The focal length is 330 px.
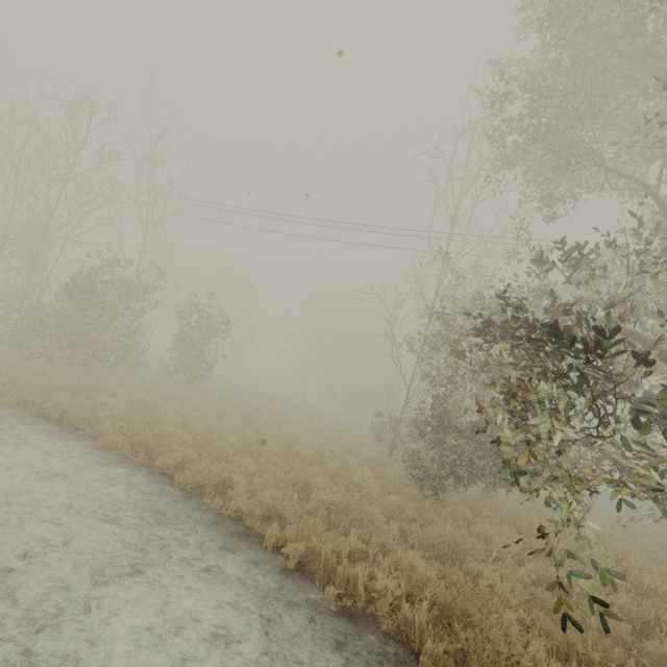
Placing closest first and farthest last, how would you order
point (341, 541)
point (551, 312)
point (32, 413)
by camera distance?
1. point (551, 312)
2. point (341, 541)
3. point (32, 413)

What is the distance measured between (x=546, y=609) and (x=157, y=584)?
6.76 metres

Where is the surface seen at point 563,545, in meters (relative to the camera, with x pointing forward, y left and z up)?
(8.75, -6.03, -5.56)

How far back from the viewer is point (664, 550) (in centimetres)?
1234

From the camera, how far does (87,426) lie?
8594 millimetres

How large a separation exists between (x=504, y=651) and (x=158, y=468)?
22.3 ft

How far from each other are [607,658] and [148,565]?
6558 millimetres

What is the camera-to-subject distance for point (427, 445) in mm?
9945

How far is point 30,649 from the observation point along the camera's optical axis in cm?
324

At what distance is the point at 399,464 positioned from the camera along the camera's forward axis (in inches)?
556

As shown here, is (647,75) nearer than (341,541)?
No

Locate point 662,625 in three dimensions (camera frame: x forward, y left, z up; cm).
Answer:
(578, -570, -507)

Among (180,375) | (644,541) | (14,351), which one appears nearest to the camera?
(644,541)

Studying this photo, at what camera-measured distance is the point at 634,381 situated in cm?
742

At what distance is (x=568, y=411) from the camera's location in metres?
3.72

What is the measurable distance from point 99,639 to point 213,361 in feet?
53.2

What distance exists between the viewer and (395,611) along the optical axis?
493 centimetres

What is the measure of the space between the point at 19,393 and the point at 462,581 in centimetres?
1163

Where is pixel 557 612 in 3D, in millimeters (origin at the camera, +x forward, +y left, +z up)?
(3453, -2315, -2887)

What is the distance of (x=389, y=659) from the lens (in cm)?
405

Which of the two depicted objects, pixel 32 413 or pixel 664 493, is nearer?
pixel 664 493

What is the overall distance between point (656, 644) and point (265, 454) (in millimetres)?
7946
